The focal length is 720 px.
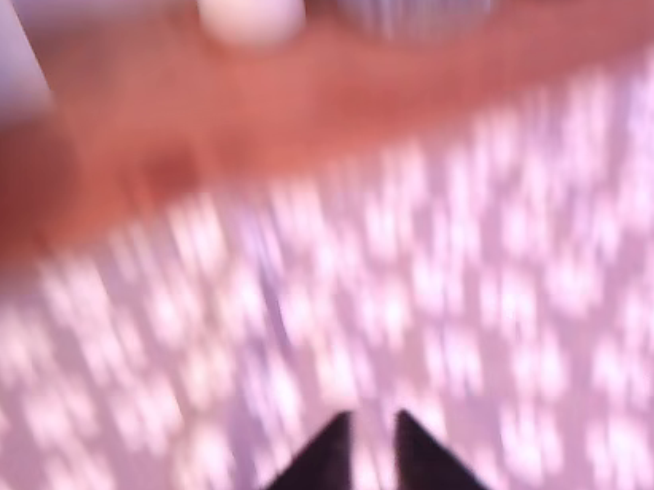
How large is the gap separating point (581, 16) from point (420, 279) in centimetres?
29.7

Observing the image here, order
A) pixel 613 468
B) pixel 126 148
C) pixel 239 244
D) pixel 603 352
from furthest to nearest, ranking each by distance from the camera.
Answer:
pixel 126 148
pixel 239 244
pixel 603 352
pixel 613 468

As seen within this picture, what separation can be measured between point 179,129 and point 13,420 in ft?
0.75

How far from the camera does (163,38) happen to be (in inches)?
22.84

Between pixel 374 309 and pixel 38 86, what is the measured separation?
1.001 feet

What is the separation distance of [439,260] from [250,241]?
11.4cm

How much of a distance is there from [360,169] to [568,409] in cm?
20.3

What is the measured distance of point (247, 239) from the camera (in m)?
0.44

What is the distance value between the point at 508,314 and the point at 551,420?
6.6cm

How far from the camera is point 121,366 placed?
383 millimetres

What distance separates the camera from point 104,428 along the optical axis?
14.17 inches

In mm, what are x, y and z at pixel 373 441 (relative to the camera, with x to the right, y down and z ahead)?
(23, 96, 350)

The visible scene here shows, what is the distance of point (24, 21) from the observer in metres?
0.60

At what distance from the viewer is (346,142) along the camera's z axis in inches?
19.48

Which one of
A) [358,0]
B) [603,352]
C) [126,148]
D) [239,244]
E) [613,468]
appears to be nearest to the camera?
[613,468]

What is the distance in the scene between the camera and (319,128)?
506mm

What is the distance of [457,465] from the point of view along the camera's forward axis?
104 mm

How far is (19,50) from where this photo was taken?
0.50 m

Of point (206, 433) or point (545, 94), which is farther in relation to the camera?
point (545, 94)

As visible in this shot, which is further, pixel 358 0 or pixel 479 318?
pixel 358 0

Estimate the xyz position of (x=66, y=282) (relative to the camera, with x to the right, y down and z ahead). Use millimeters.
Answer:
(-151, 22, 422)

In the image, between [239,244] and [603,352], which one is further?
[239,244]

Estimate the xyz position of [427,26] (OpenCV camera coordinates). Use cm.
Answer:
(7.7, -16.8, 56.1)
